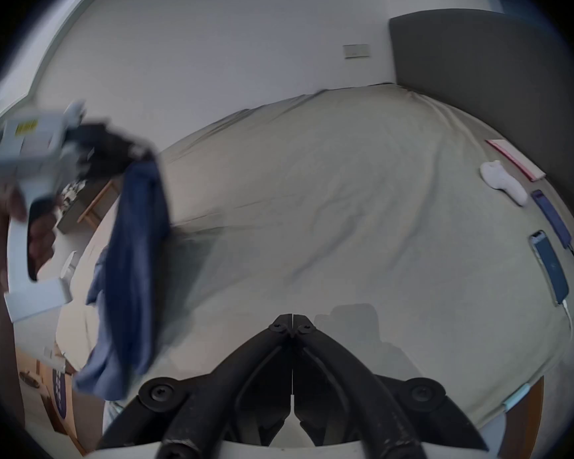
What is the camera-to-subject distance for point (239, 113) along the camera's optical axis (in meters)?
1.094

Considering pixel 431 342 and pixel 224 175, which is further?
pixel 224 175

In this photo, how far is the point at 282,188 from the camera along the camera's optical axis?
0.389 meters

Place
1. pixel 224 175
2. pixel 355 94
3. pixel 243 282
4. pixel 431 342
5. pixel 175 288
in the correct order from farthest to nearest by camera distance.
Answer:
pixel 355 94 → pixel 224 175 → pixel 175 288 → pixel 243 282 → pixel 431 342

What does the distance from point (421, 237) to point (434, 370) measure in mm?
181

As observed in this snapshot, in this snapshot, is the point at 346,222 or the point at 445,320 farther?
the point at 346,222

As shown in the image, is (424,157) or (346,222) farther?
(424,157)

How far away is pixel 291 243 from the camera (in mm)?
290

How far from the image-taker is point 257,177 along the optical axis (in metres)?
0.451

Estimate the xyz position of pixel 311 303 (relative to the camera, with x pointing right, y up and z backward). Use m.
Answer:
(0.030, -0.091, -0.220)

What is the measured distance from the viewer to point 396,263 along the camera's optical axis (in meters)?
0.218

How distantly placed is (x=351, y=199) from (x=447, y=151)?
0.327 meters

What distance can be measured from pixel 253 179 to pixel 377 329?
15.92 inches

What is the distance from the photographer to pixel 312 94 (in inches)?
39.12

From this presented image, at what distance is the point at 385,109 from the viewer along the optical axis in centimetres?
58.3

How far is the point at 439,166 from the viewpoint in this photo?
310mm

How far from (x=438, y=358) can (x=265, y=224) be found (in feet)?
1.062

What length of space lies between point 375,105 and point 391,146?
41.2 centimetres

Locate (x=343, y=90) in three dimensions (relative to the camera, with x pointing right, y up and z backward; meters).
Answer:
(0.344, 0.876, -0.940)

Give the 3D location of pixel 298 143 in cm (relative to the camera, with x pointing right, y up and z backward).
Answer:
(3.4, 25.2, -51.7)

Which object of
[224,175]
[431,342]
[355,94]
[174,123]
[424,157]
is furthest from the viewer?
[174,123]

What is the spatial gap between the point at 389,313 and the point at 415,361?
0.066 m

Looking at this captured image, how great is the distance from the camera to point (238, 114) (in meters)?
1.068
